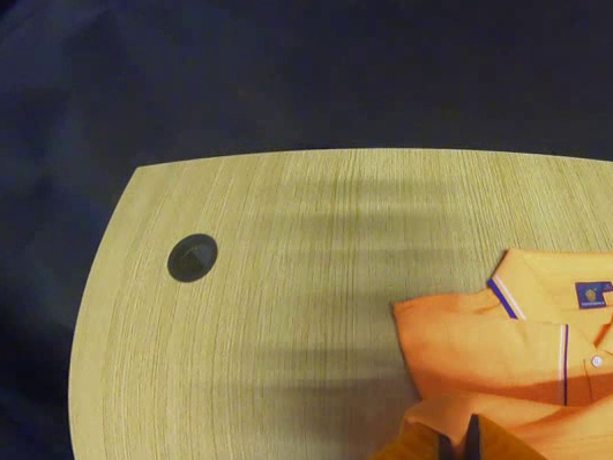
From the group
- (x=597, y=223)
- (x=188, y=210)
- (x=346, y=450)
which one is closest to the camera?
(x=346, y=450)

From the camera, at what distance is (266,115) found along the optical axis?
40.4 cm

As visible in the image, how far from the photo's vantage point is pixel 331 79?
353 mm

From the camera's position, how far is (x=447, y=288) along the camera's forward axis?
0.981ft

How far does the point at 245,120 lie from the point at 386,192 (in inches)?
7.51

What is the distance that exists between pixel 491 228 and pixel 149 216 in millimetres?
413

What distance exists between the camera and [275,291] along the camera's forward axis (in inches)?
13.46

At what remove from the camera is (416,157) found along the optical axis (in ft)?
1.36

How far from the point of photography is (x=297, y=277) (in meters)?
0.35

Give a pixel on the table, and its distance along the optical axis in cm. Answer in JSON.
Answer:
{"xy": [239, 351], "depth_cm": 31.0}

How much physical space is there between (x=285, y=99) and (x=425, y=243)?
9.05 inches

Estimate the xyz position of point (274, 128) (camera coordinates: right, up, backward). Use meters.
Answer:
(-0.046, 0.132, -0.424)

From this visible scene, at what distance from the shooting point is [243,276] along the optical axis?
14.23 inches

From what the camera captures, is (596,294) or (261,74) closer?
(596,294)

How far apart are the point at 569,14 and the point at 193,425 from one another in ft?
1.71

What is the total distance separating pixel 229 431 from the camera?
26.5 centimetres

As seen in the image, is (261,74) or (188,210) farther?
(188,210)

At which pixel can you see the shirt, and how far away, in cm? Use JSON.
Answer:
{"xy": [598, 387], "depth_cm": 20.2}

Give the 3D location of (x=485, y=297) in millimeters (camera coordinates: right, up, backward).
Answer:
(151, -66, -282)
